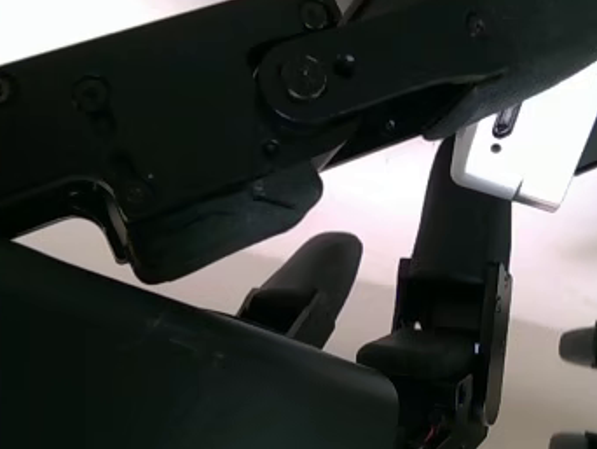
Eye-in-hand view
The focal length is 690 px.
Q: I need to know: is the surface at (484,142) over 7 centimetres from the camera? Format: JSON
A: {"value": true}
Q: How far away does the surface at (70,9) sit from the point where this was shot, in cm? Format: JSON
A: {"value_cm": 26.5}
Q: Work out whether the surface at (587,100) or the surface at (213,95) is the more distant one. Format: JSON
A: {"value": "surface at (587,100)"}
